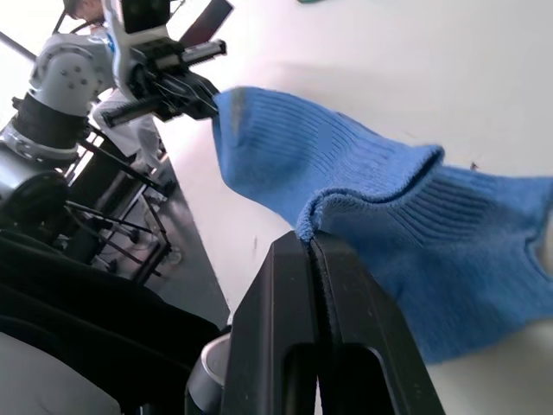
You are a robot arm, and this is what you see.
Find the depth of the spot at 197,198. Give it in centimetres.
Approximately 37.9 centimetres
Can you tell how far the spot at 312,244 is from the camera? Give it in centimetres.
Approximately 8.4 centimetres
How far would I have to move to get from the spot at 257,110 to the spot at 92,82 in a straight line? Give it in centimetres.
Approximately 17.8 centimetres
